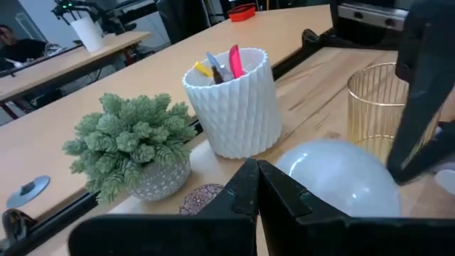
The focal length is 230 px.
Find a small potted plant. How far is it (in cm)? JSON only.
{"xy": [129, 148], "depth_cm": 22.8}
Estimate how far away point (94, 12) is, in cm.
284.0
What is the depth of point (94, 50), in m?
2.007
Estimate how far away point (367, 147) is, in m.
0.236
